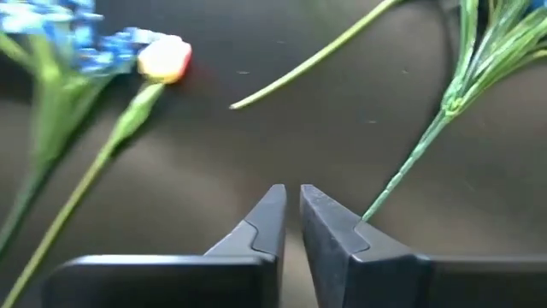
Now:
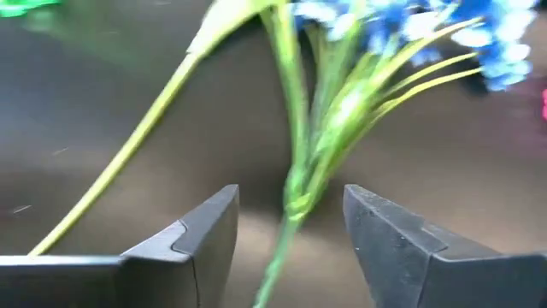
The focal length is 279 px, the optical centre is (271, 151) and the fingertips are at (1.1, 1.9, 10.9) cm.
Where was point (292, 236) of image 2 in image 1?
[444, 126]
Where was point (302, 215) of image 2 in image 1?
[456, 112]
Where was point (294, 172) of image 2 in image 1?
[456, 81]
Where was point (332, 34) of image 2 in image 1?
out of view
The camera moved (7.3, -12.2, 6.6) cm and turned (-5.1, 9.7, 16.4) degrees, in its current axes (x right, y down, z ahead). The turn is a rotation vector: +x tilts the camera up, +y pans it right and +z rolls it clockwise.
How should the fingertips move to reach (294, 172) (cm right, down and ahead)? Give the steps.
Same point in image 1: (456, 81)
Lens distortion: small
Without the rotation = (456, 81) rotated by (5.1, -9.7, -16.4) degrees = (371, 20)
Shift in y = 20 − 172 = -152 px
Pixels from centre = 20 − 151 = -131 px
Depth = (focal length × move down − pixels from centre × move ahead) ÷ shift = (279 × (-12.2) − (-131) × 6.6) ÷ (-152) = (-3403.8 − (-864.6)) ÷ (-152) = -2539.2 ÷ (-152) = 16.7 cm
Right of the camera = (x − centre x) × depth ÷ focal length = (294 − 271) × 16.7 ÷ 279 = 1.4 cm
Down from the camera = (y − centre y) × depth ÷ focal length = (172 − 151) × 16.7 ÷ 279 = 1.3 cm
From the fingertips = (right, down, depth) − fingertips = (1.4, 1.3, 16.7) − (1.1, 1.9, 10.9) = (0.3, -0.6, 5.8) cm
Is that point where the fingertips would close? no
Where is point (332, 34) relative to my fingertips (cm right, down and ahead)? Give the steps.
Same point in image 1: out of view, so can't triangulate
Depth ≈ 16.0 cm
Right of the camera = (x − centre x) × depth ÷ focal length = (332 − 271) × 16.0 ÷ 279 = 3.5 cm
Down from the camera = (y − centre y) × depth ÷ focal length = (34 − 151) × 16.0 ÷ 279 = -6.7 cm
From the fingertips = (right, down, depth) − fingertips = (3.5, -6.7, 16.0) − (1.1, 1.9, 10.9) = (2.4, -8.6, 5.1) cm
Is that point where the fingertips would close? no
